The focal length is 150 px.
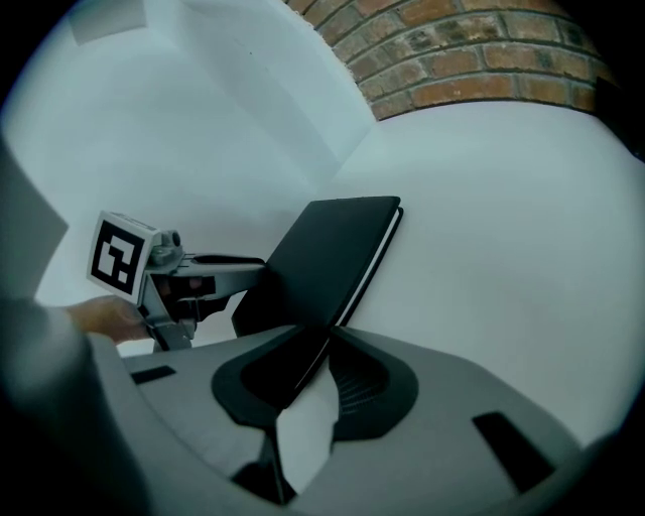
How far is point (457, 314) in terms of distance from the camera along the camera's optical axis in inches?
2.87

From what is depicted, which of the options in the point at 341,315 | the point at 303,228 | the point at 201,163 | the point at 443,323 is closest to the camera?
the point at 443,323

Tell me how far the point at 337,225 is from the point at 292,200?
0.30 m

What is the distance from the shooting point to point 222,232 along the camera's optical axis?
1.058 feet

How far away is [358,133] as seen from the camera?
31.1 centimetres

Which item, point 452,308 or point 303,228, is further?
point 303,228

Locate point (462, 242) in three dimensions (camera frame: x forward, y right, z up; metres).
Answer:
(0.091, 0.106, 0.009)

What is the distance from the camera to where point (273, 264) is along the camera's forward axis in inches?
7.67

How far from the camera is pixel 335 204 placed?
183 mm

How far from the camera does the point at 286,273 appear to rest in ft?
0.55

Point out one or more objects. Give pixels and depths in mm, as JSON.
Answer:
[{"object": "notebook", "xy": [333, 253], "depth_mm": 145}]

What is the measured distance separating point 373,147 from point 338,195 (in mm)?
138

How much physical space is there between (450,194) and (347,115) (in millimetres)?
319

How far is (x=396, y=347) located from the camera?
0.07 metres

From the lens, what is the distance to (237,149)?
29.7 centimetres

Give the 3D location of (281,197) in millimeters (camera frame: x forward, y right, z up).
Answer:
(398, -108, 157)

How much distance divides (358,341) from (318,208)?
168 mm

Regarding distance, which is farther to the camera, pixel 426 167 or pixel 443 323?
pixel 426 167
